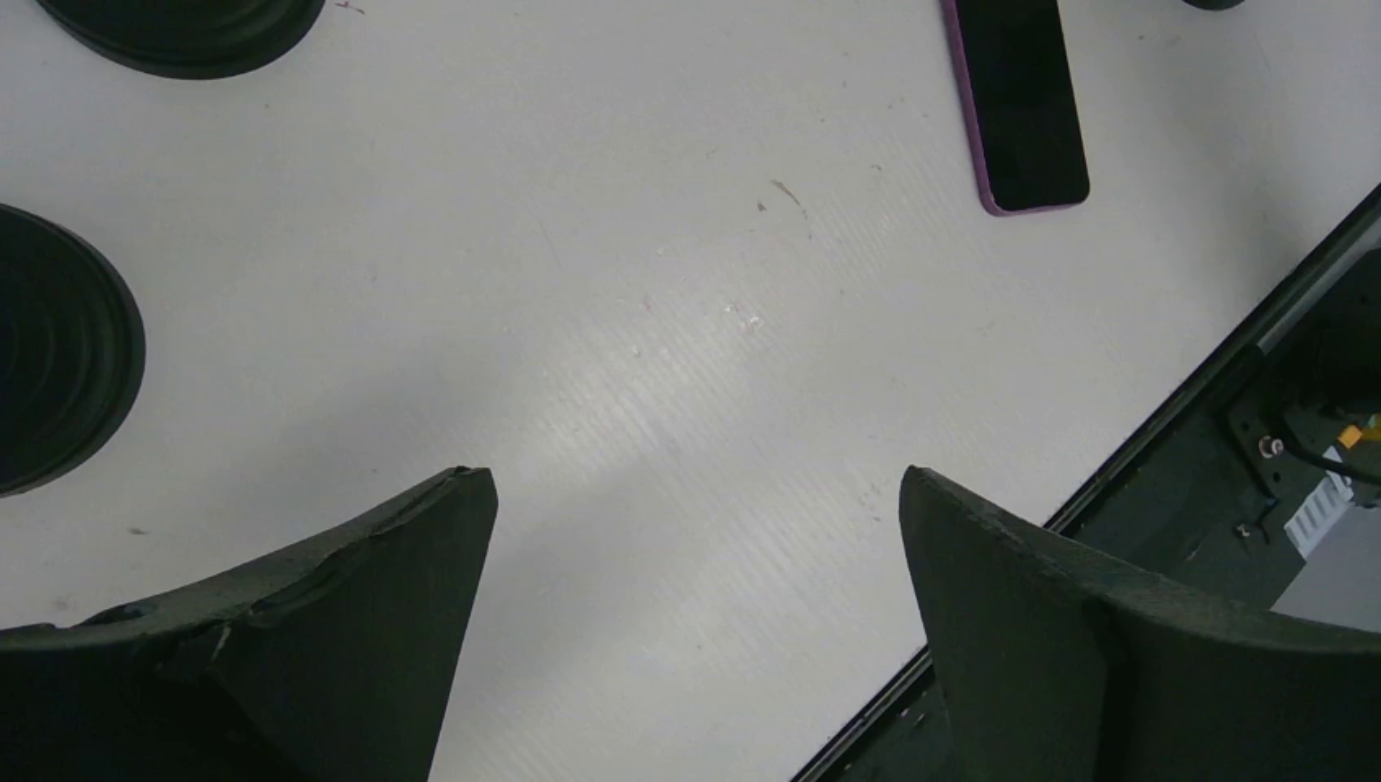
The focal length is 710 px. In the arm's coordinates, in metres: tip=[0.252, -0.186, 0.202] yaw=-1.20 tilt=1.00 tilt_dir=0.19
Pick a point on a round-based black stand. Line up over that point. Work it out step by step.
Round-based black stand: at (69, 313)
Spot straight below the gripper: (584, 475)
Offset right in the picture ≈ -0.200 m
Offset up in the picture ≈ 0.060 m
Picture right, in the arm's axes = (cos(yaw), sin(yaw)) = (cos(-1.20), sin(-1.20)) = (0.362, -0.932)
Picture up, in the arm's axes = (-sin(yaw), cos(yaw)) = (0.932, 0.362)
Move = offset right × picture right + offset up × picture up = -0.200 × (0.362, -0.932) + 0.060 × (0.932, 0.362) = (-0.016, 0.208) m
New position = tip + move = (0.252, -0.186) + (-0.016, 0.208) = (0.236, 0.022) m
Length of the move = √((-0.016)² + 0.208²) = 0.209 m
Lined up before the move (within 0.02 m)? 0.209 ≥ 0.02, so no
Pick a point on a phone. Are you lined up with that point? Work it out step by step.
Phone: at (1003, 31)
Spot straight below the gripper: (584, 475)
Offset right in the picture ≈ 0.227 m
Offset up in the picture ≈ 0.250 m
Picture right, in the arm's axes = (cos(yaw), sin(yaw)) = (cos(-1.20), sin(-1.20)) = (0.362, -0.932)
Picture up, in the arm's axes = (-sin(yaw), cos(yaw)) = (0.932, 0.362)
Move = offset right × picture right + offset up × picture up = 0.227 × (0.362, -0.932) + 0.250 × (0.932, 0.362) = (0.315, -0.121) m
New position = tip + move = (0.252, -0.186) + (0.315, -0.121) = (0.567, -0.307) m
Length of the move = √(0.315² + (-0.121)²) = 0.337 m
Lined up (within 0.02 m)? 0.337 ≥ 0.02, so no
